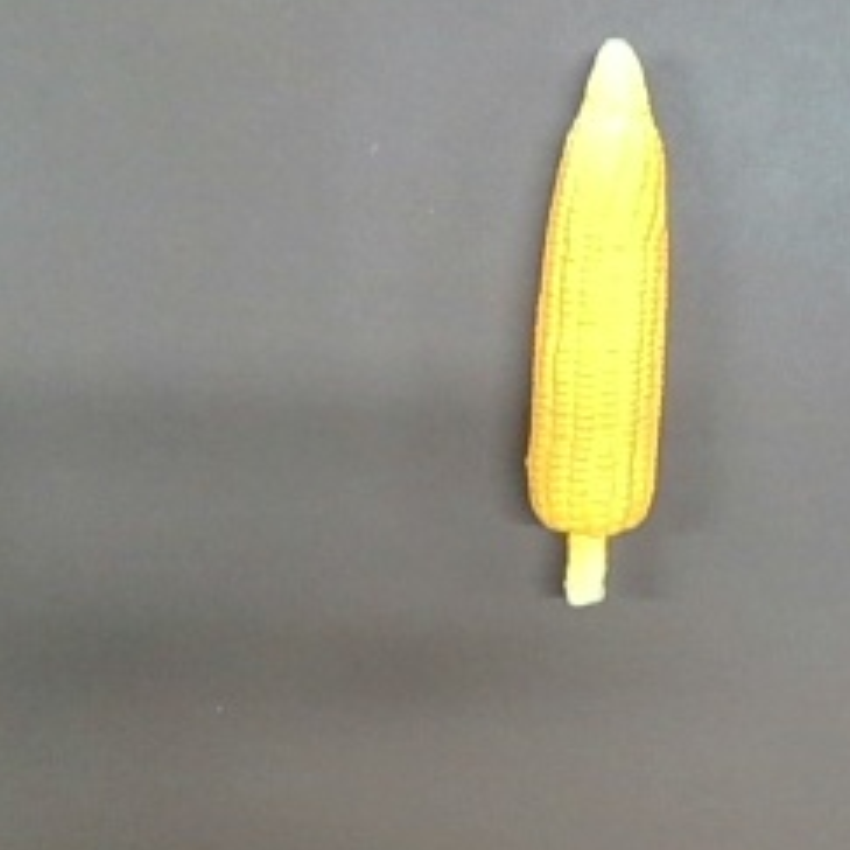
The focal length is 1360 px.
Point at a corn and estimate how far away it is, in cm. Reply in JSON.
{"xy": [606, 267], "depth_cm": 48.6}
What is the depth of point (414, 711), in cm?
56.7
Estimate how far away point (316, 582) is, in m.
0.555
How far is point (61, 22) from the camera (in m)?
0.509
